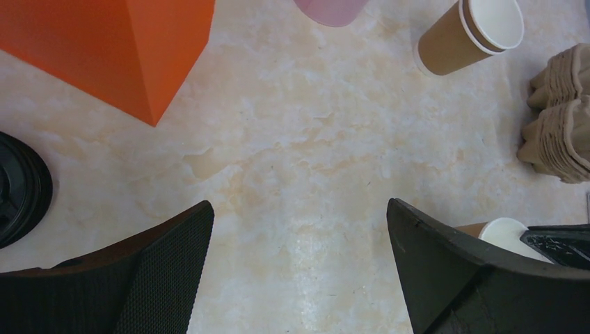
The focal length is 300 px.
1. How far does the hand have to reach forward to get level with the round black lid at (21,188) (cm)? Use a full sentence.
The forward offset of the round black lid at (21,188) from the gripper's fingertips along the gripper's axis is 3.9 cm.
2. Is the round black lid at (21,188) left or right of the gripper, and by how much (cm)? Use a full sentence.
For the fingers to line up with the round black lid at (21,188), the hand should shift 19.3 cm to the left.
3. Suppose you drive the end effector forward by 12 cm. Would you still come up short of the orange bag at (125,49)? Yes or no?
no
4. Gripper pointing at the orange bag at (125,49) with under 4 cm of offset from its axis? Yes or no?
no
